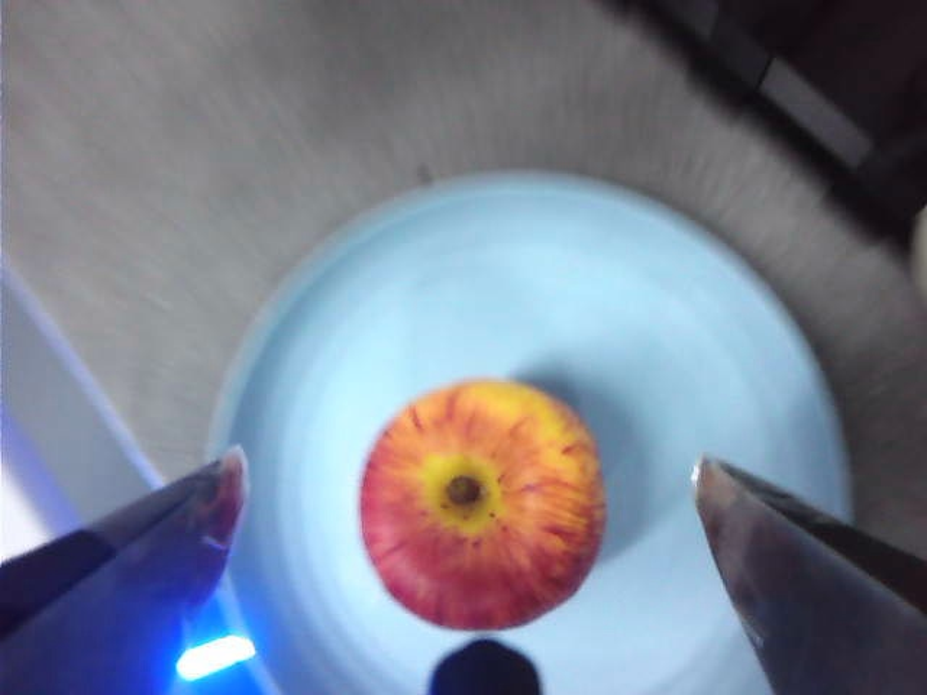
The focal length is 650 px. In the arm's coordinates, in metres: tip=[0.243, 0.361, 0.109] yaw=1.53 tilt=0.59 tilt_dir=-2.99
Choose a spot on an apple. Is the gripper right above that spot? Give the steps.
Apple: at (484, 495)
Going straight down, the gripper lands at: (487, 473)
Error right in the picture ≈ -0.001 m
Error up in the picture ≈ -0.006 m
Picture right, in the arm's axes = (cos(yaw), sin(yaw)) = (cos(1.53), sin(1.53)) = (0.041, 0.999)
Picture up, in the arm's axes = (-sin(yaw), cos(yaw)) = (-0.999, 0.041)
Move = error right × picture right + error up × picture up = -0.001 × (0.041, 0.999) + (-0.006) × (-0.999, 0.041) = (0.006, -0.001) m
Target = tip + move = (0.243, 0.361) + (0.006, -0.001) = (0.249, 0.360) m
Distance to move = √(0.006² + (-0.001)²) = 0.006 m
Lined up (within 0.02 m)? 0.006 < 0.02, so yes
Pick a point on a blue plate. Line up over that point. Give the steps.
Blue plate: at (568, 285)
Going straight down, the gripper lands at: (487, 473)
Error right in the picture ≈ 0.022 m
Error up in the picture ≈ 0.065 m
Picture right, in the arm's axes = (cos(yaw), sin(yaw)) = (cos(1.53), sin(1.53)) = (0.041, 0.999)
Picture up, in the arm's axes = (-sin(yaw), cos(yaw)) = (-0.999, 0.041)
Move = error right × picture right + error up × picture up = 0.022 × (0.041, 0.999) + 0.065 × (-0.999, 0.041) = (-0.064, 0.025) m
Target = tip + move = (0.243, 0.361) + (-0.064, 0.025) = (0.179, 0.386) m
Distance to move = √((-0.064)² + 0.025²) = 0.069 m
Lined up already (within 0.02 m)? 0.069 ≥ 0.02, so no
